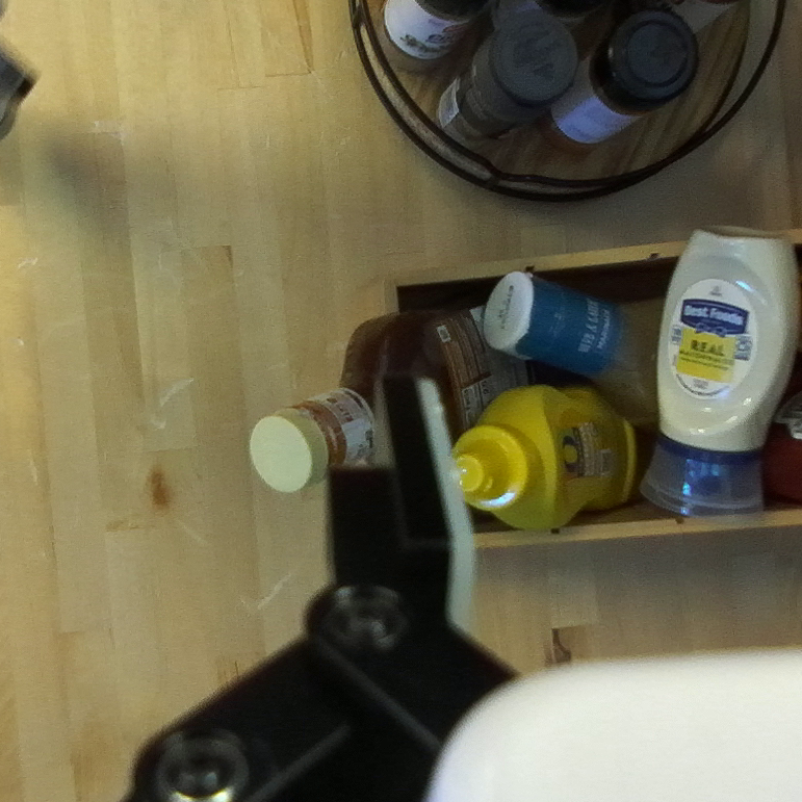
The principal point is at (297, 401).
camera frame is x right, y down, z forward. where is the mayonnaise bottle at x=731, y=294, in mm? 202, -49, 508
